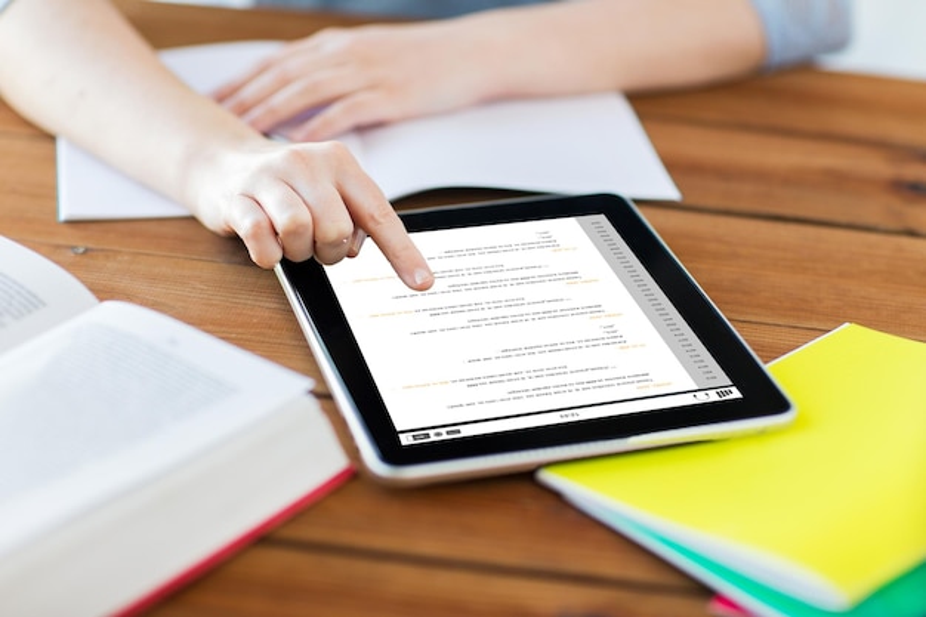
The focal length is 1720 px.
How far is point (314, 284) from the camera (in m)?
0.88
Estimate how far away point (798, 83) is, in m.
1.23
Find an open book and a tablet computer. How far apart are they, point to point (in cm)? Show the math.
Open book: at (417, 148), depth ≈ 104.4 cm
Tablet computer: at (525, 341), depth ≈ 84.6 cm
Offset in the image plane ≈ 12.8 cm
Depth offset = 104.4 − 84.6 = 19.8 cm
Straight-line distance = √(offset in the image plane² + depth offset²) = √(12.8² + 19.8²) = 23.6 cm
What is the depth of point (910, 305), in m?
0.95
